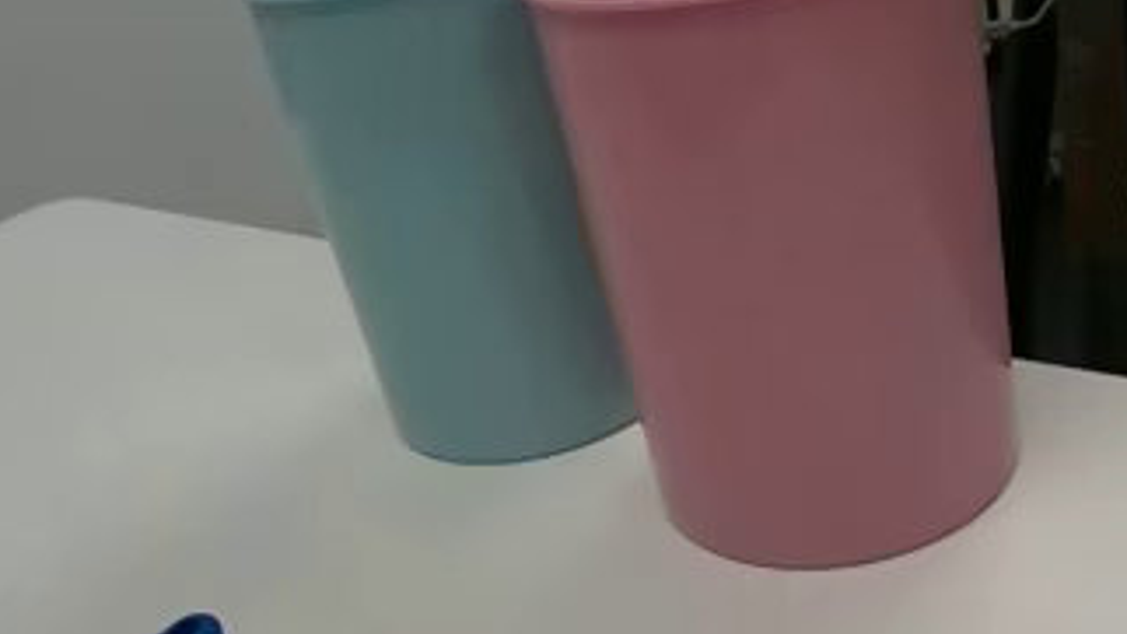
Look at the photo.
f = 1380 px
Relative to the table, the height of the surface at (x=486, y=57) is 18.1 centimetres.
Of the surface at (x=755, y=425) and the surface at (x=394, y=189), the surface at (x=755, y=425) is lower.
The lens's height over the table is 32.0 centimetres.
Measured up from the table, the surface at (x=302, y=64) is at 19.1 centimetres.
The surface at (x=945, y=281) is 10.1 centimetres above the table.
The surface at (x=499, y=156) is 14.0 centimetres above the table.
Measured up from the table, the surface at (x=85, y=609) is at 0.0 centimetres.
